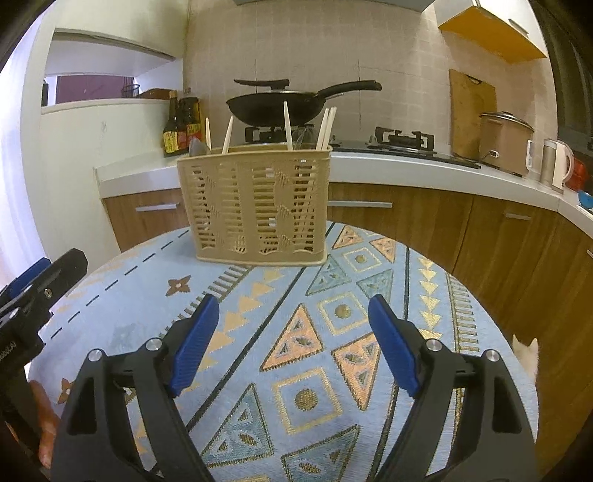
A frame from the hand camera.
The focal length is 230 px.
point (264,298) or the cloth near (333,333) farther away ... point (264,298)
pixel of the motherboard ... Not in view.
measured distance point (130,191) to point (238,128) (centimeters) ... 61.7
